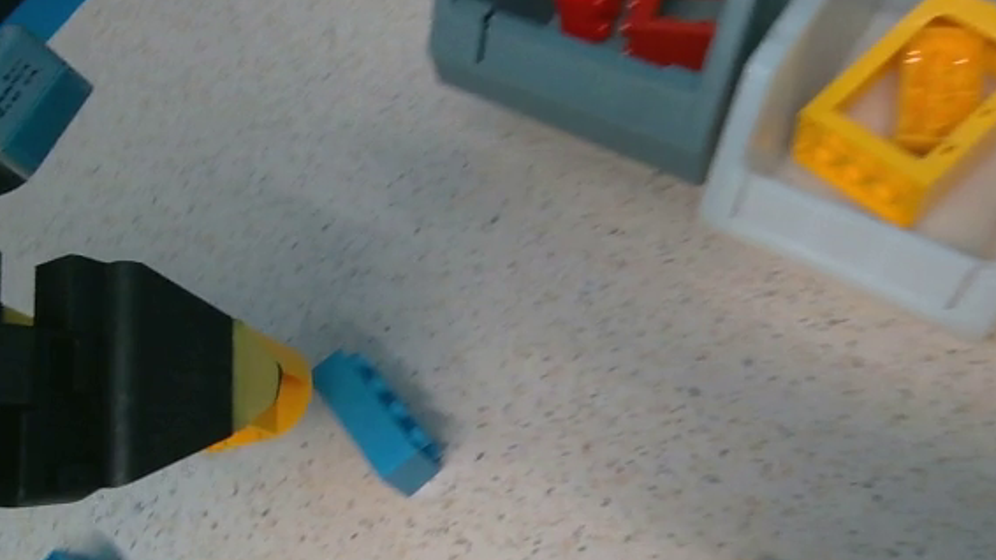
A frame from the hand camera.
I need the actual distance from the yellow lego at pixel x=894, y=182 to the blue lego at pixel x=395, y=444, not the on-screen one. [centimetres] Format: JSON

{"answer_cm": 23.5}

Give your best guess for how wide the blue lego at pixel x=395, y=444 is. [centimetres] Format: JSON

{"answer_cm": 2.5}

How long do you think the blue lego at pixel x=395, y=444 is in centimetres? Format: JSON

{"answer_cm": 6.8}

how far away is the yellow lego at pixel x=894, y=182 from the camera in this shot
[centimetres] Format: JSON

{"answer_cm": 28.8}

